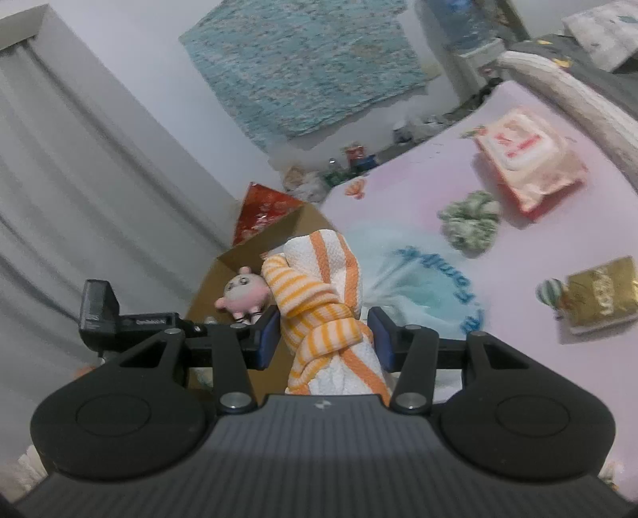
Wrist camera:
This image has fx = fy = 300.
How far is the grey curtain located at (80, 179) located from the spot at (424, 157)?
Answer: 164.1 cm
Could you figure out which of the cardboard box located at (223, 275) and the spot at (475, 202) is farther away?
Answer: the cardboard box located at (223, 275)
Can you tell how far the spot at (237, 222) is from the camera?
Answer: 167.3 cm
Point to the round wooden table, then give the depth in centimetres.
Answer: round wooden table not visible
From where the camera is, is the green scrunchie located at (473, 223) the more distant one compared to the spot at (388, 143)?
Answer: no
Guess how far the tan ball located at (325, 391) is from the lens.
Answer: not in this picture
